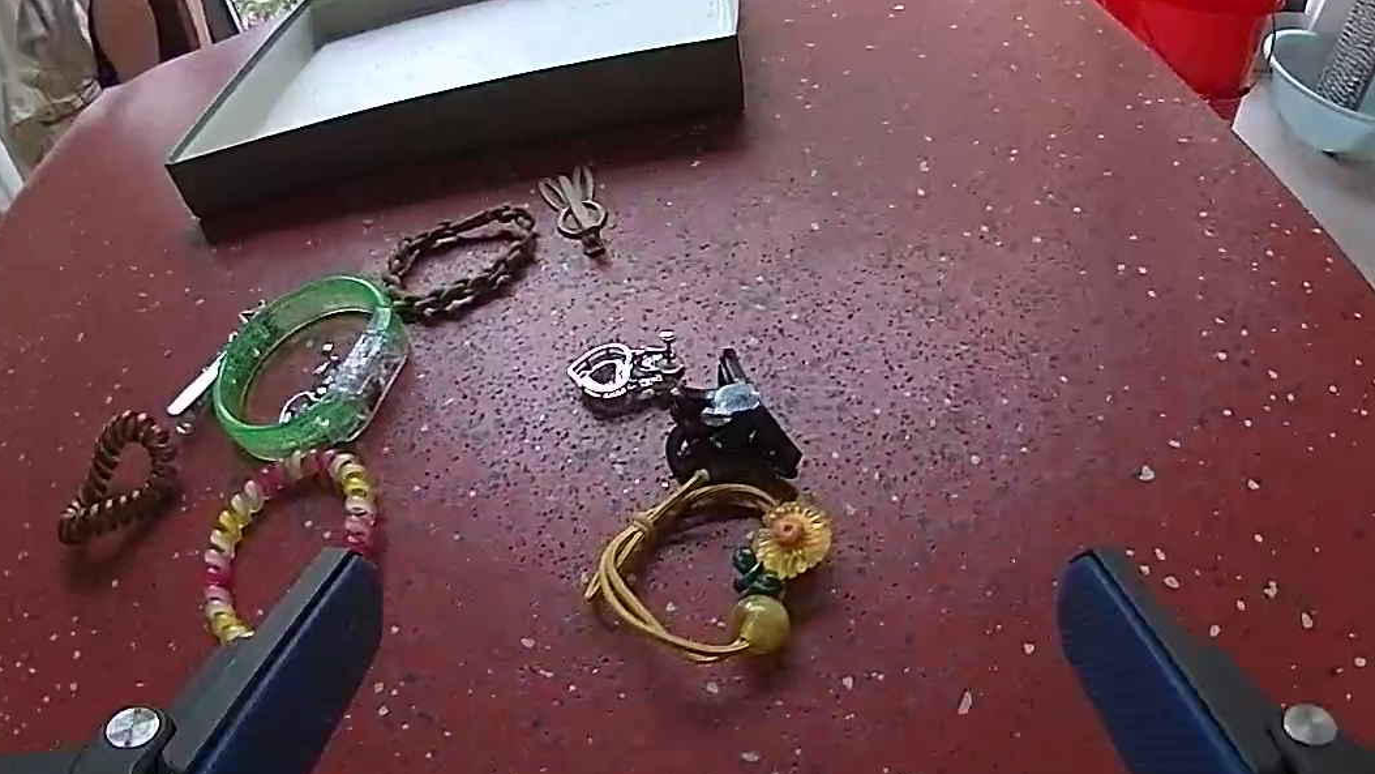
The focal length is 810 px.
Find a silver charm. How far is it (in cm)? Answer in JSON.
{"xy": [616, 376], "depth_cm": 23.6}
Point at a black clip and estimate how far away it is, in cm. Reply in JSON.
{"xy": [727, 435], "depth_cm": 20.4}
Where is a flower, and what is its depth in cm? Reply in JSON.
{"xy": [720, 578], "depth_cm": 19.2}
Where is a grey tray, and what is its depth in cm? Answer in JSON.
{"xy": [479, 102], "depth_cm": 32.3}
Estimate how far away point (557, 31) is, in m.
0.419
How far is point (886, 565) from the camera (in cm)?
18.8
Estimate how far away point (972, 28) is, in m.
0.371
